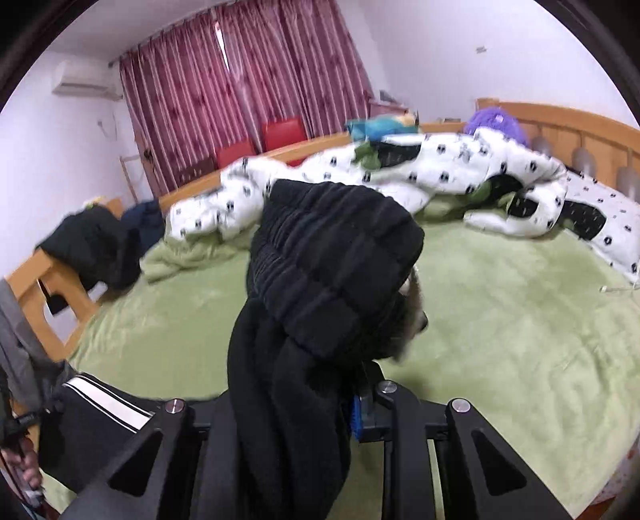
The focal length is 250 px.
The range from the camera to the green blanket @ [519, 319] is 29 centimetres.
The spot at pixel [140, 272] lies at a distance from the green blanket @ [519, 319] of about 129 centimetres.
The distance separating the spot at pixel [241, 162] and the spot at pixel [296, 67] is roughly 183 centimetres.
Of the two, the spot at pixel [432, 97] and the spot at pixel [499, 186], the farther is the spot at pixel [432, 97].
